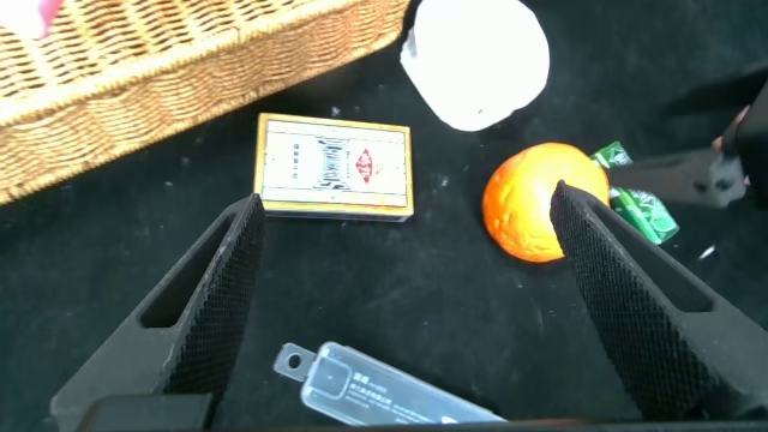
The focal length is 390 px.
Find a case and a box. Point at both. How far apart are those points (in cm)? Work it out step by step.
Case: pixel (384, 390), depth ≈ 21.5 cm
Box: pixel (334, 167), depth ≈ 23.9 cm
Offset across the image ≈ 13.0 cm
Depth offset = 23.9 - 21.5 = 2.4 cm
Straight-line distance = √(offset across the image² + depth offset²) = √(13.0² + 2.4²) = 13.2 cm
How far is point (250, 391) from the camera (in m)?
0.212
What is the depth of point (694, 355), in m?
0.068
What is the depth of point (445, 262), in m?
0.256
